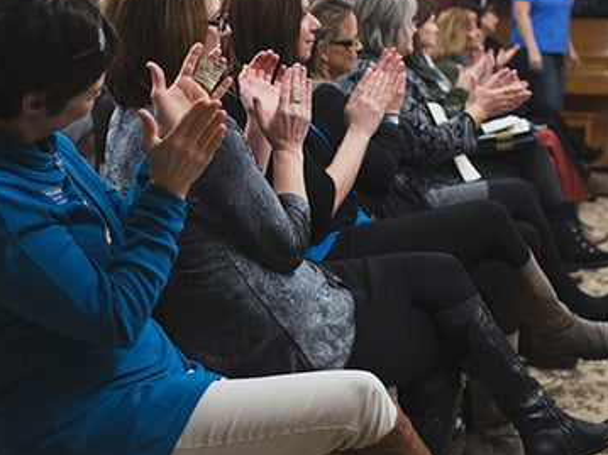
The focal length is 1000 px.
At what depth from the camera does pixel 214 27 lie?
1.81 meters

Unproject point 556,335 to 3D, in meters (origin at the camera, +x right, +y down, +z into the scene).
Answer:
(0.67, 0.29, 2.67)

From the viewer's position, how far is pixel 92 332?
51.2 inches

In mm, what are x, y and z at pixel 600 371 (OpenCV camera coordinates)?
(940, 458, 3203)

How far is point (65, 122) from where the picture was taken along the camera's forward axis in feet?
4.52

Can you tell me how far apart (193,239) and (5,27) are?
20.5 inches

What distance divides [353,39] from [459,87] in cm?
131

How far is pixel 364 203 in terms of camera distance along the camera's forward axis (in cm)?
284

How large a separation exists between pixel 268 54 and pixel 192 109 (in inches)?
23.7

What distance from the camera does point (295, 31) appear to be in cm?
225

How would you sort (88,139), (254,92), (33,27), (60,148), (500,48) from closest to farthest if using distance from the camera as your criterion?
(33,27) < (60,148) < (254,92) < (88,139) < (500,48)

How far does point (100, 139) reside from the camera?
296 centimetres

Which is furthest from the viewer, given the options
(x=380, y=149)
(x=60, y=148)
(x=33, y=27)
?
(x=380, y=149)

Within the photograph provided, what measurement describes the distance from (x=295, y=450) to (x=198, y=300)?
1.22ft

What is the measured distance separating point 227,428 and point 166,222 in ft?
1.00

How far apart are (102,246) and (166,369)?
21 centimetres

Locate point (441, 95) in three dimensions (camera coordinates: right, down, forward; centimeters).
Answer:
(52, -50, 385)

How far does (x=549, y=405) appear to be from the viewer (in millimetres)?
2226

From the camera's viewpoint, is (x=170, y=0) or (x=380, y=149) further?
(x=380, y=149)

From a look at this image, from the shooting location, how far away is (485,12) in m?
6.43

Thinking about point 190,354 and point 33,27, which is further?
point 190,354

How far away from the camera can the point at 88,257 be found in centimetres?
136

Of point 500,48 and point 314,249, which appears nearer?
point 314,249
